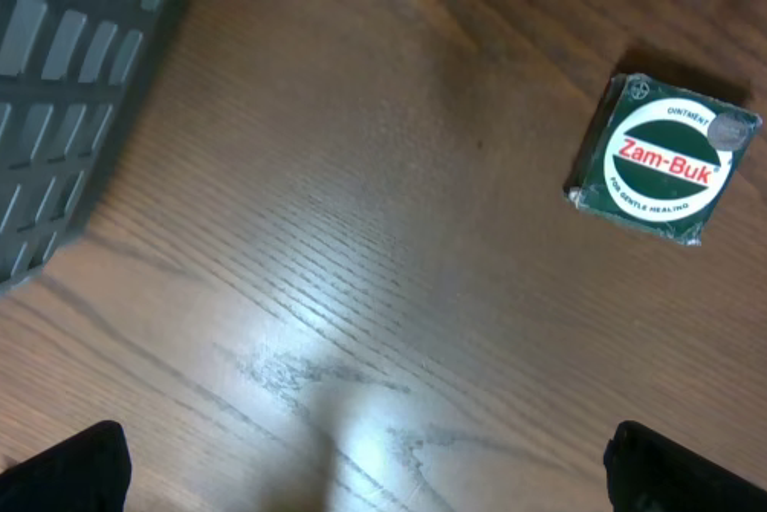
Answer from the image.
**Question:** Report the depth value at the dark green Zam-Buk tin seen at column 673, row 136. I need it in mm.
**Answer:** 225 mm

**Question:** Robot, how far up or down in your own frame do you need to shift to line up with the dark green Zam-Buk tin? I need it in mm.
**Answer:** 30 mm up

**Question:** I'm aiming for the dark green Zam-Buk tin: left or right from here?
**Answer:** Right

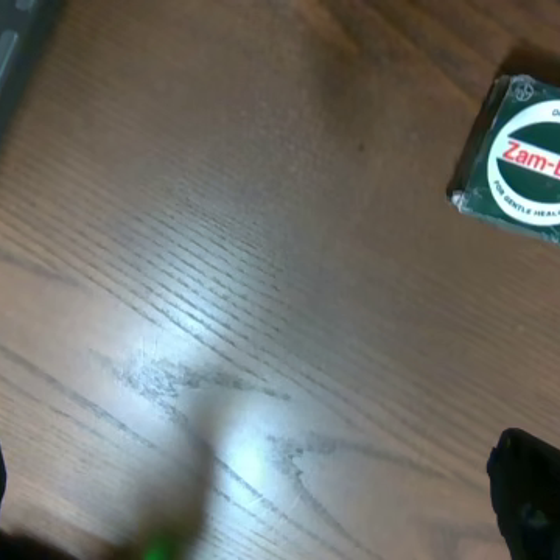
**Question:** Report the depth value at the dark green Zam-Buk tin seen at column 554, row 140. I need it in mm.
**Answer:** 226 mm

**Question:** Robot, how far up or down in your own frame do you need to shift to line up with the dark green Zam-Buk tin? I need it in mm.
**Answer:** 30 mm up

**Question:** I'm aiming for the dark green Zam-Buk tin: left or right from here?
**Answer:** Right

